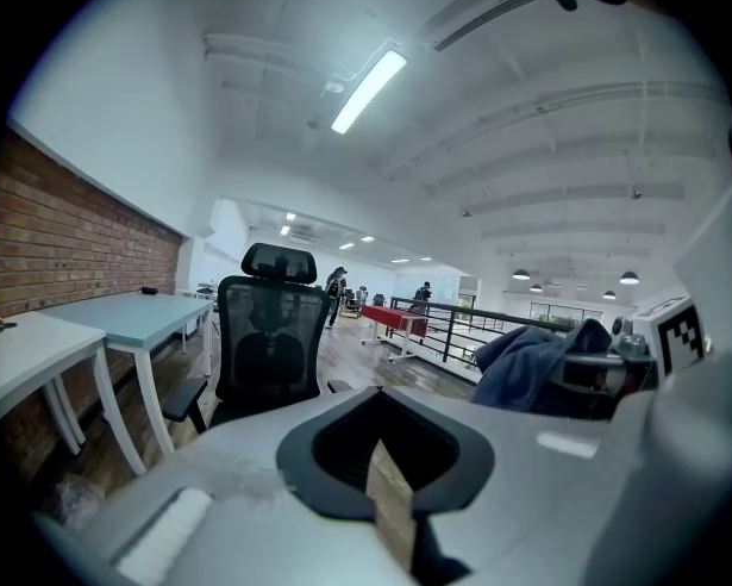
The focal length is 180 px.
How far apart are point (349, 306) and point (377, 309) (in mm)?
2165

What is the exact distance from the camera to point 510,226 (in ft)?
12.10

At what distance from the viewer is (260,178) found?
223.0 centimetres

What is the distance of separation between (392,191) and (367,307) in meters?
2.35

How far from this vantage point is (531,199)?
2.50 metres

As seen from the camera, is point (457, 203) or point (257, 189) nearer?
point (257, 189)

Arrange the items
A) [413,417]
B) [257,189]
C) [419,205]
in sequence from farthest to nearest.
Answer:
1. [419,205]
2. [257,189]
3. [413,417]

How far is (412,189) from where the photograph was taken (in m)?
3.50

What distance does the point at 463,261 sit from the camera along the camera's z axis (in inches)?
172.74

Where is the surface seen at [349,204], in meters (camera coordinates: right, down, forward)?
(-0.295, -1.531, 2.931)

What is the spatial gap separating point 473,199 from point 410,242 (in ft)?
5.71

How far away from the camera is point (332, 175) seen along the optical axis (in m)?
2.74

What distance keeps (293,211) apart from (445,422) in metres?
3.05

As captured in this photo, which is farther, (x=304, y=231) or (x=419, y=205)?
(x=304, y=231)

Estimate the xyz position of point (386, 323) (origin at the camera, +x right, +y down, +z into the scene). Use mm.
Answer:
(310, 469, 2719)

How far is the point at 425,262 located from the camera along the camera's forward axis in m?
4.82

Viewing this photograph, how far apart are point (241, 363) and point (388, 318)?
2.23 m

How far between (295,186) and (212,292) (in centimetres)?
192.3

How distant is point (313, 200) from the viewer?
104.35 inches

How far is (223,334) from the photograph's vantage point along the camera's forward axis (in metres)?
0.65

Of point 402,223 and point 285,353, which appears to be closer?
point 285,353

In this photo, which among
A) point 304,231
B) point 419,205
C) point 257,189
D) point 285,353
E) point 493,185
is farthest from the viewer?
point 304,231

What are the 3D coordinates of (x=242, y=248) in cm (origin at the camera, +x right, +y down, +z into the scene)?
(-342.5, -125.0, 441.1)
